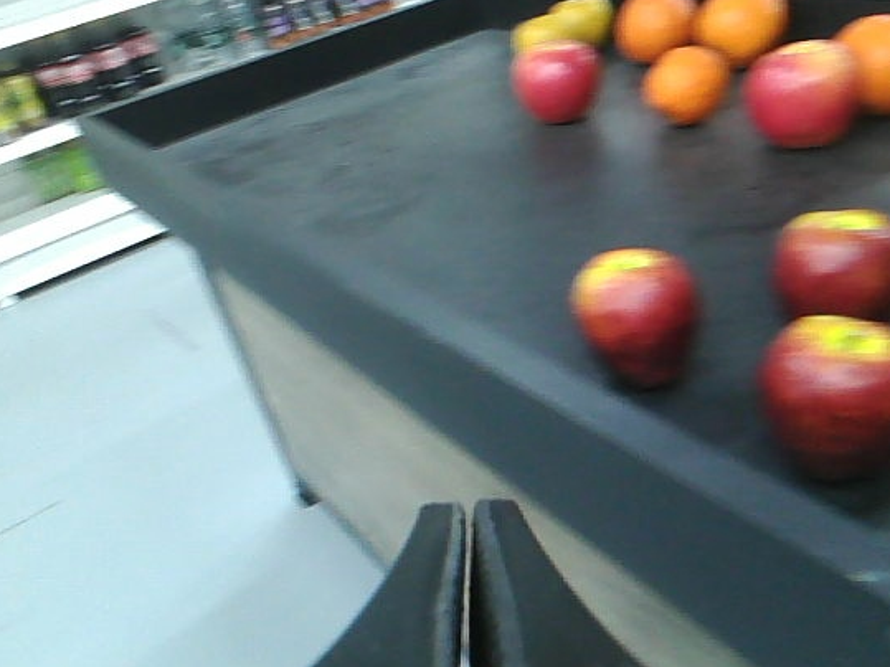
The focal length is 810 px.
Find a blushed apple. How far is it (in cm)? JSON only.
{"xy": [801, 86], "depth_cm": 72.7}
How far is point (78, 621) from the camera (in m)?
1.403
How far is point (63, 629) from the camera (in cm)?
139.5
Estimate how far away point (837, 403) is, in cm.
39.0
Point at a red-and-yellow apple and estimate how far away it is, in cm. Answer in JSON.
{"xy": [636, 301], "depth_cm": 48.6}
